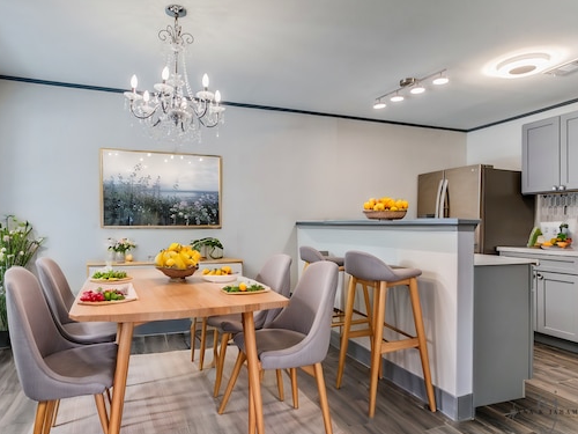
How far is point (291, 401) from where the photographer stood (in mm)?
2516

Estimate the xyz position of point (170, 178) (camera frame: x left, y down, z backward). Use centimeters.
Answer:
(129, -41, -411)

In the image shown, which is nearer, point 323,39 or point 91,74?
point 323,39

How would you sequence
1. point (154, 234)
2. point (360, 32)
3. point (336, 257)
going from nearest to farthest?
point (360, 32) < point (336, 257) < point (154, 234)

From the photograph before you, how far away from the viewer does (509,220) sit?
4674mm

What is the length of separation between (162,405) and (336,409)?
3.63 feet

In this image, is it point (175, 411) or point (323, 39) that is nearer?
point (175, 411)

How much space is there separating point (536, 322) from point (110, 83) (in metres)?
4.89

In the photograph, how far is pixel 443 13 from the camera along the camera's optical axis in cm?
255

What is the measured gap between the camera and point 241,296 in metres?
1.93

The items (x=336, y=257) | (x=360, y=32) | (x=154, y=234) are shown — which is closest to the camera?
(x=360, y=32)

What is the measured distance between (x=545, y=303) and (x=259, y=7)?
3.82 metres

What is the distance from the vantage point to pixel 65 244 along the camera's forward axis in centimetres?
369

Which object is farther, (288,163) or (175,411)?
(288,163)

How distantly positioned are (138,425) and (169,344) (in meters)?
1.53

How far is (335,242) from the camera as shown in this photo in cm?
375

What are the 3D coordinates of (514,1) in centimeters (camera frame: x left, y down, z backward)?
(-136, -130, -243)

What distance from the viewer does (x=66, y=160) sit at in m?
3.71

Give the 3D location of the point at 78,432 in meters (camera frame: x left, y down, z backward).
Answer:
(1.18, 1.20, -2.08)

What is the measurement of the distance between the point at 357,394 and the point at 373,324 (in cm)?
49

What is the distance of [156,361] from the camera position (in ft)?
10.5

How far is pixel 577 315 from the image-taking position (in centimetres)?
371

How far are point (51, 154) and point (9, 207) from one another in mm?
628
